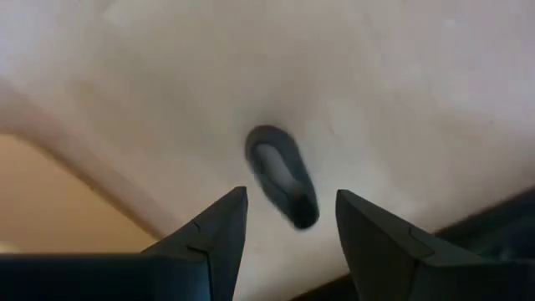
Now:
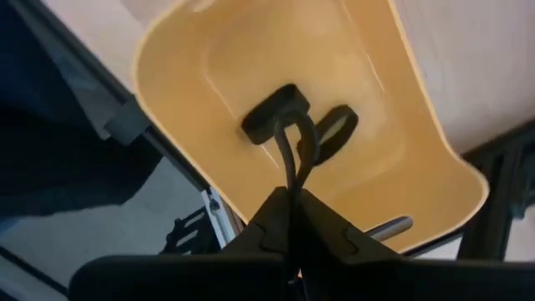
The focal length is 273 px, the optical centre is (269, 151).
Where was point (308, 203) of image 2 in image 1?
on the gripper
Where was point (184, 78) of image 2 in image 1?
out of view
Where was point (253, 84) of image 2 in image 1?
out of view
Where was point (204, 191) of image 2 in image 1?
out of view
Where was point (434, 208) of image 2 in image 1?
out of view
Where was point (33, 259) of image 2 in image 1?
out of view
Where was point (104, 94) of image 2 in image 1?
out of view
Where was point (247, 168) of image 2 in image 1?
out of view
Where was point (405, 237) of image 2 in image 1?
out of view
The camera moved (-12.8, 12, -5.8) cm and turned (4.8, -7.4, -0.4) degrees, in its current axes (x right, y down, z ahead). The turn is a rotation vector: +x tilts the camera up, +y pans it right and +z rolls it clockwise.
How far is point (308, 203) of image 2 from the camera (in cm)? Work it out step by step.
Same point in image 1: it moves with the camera, so can't triangulate
Depth by eye ≈ 8.8 cm
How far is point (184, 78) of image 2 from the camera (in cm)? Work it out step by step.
Same point in image 1: out of view, so can't triangulate
Depth by eye ≈ 18.5 cm
